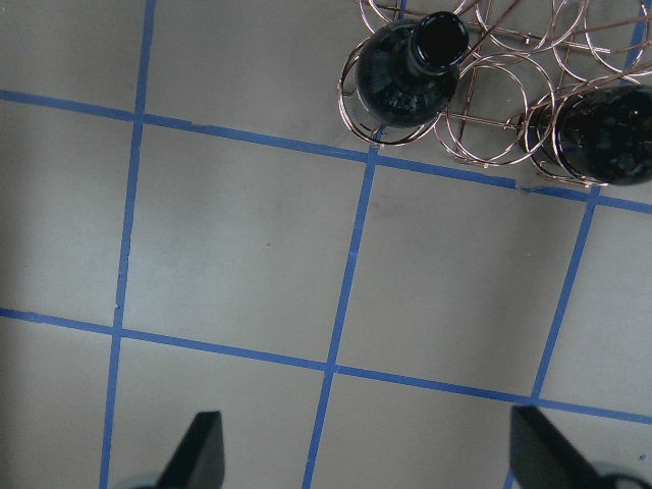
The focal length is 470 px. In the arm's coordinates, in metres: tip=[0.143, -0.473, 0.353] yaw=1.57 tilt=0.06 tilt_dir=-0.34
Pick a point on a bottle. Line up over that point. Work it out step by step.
Bottle: at (426, 45)
Spot straight below the gripper: (346, 251)
Error right in the image ~ 0.036 m
Error up in the image ~ 0.144 m
Image right, in the arm's axes = (cos(yaw), sin(yaw)) = (cos(1.57), sin(1.57)) = (0.001, 1.000)
Image up, in the arm's axes = (-sin(yaw), cos(yaw)) = (-1.000, 0.001)
Move = error right * image right + error up * image up = 0.036 * (0.001, 1.000) + 0.144 * (-1.000, 0.001) = (-0.144, 0.036) m
Goal = tip + move = (0.143, -0.473) + (-0.144, 0.036) = (-0.001, -0.437) m
Distance to move = sqrt((-0.144)**2 + 0.036**2) = 0.148 m
Already lined up (within 0.02 m)? 0.148 >= 0.02, so no
